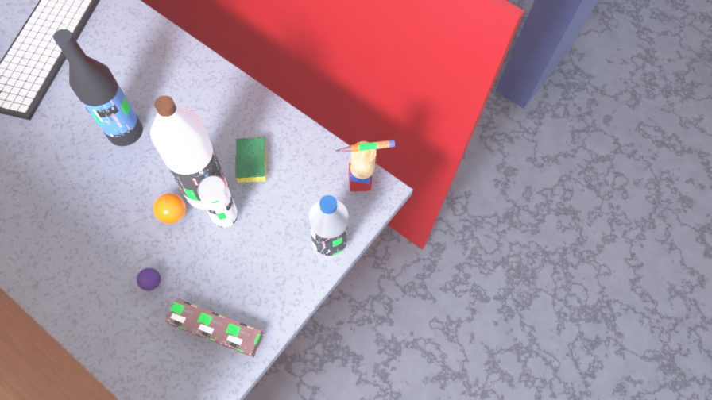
the bottle at (329, 227) distance to camera (meters)	1.0
measured depth of pixel (284, 363) (meters)	1.9
the cylinder at (363, 163)/the keyboard at (38, 54) closer to camera	cylinder
